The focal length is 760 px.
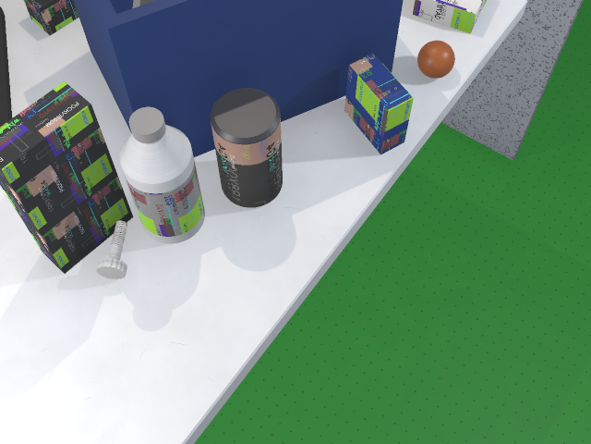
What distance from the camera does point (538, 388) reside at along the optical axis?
1445 millimetres

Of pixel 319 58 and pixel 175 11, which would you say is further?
pixel 319 58

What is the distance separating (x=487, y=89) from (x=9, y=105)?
1031 millimetres

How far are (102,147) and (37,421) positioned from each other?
0.255m

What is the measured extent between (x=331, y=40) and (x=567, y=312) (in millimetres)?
964

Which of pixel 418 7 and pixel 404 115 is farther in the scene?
pixel 418 7

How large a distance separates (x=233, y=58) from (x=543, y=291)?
1.027m

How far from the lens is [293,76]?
0.805m

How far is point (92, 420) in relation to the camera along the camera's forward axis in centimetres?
69.4

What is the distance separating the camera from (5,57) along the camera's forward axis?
0.899 meters

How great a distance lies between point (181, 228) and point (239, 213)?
0.069 meters

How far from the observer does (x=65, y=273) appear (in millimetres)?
767

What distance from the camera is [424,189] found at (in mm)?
1667

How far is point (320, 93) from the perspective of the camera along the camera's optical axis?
2.803 feet

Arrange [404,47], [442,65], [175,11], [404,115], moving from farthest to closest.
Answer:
[404,47] → [442,65] → [404,115] → [175,11]

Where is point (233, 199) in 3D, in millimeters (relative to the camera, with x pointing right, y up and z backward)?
(-65, 24, -797)

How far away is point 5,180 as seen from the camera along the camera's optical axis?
2.069 ft

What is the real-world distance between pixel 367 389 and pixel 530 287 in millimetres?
401

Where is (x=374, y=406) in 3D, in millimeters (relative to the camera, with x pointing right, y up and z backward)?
(148, -345, -1429)

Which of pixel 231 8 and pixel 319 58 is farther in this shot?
pixel 319 58

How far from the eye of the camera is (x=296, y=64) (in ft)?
2.598

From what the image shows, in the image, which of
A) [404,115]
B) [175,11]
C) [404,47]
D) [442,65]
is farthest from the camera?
[404,47]

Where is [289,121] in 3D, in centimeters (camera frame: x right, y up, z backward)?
(-0.7, 11.3, -86.2)
